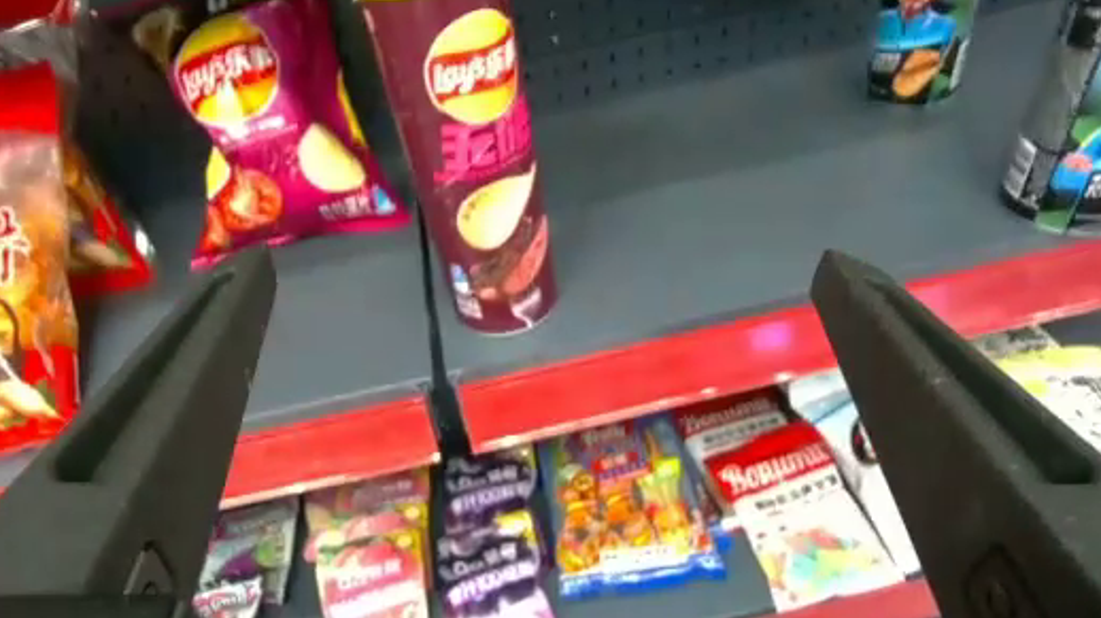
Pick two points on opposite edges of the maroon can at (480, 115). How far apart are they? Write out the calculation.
True size ≈ 6.2 cm
Endpoints: (401, 127), (529, 109)
Size in pixels = sqrt((529 - 401)^2 + (127 - 109)^2) = 129 px
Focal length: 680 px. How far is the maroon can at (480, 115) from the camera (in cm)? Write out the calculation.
Depth = focal length * true size / size in pixels = 680 * 6.2 / 129 = 32.7 cm
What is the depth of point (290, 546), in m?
0.785
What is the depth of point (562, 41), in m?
0.578
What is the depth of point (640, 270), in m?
0.424
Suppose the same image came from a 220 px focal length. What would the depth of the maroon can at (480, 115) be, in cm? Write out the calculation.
Depth = focal length * true size / size in pixels = 220 * 6.2 / 129 = 10.6 cm
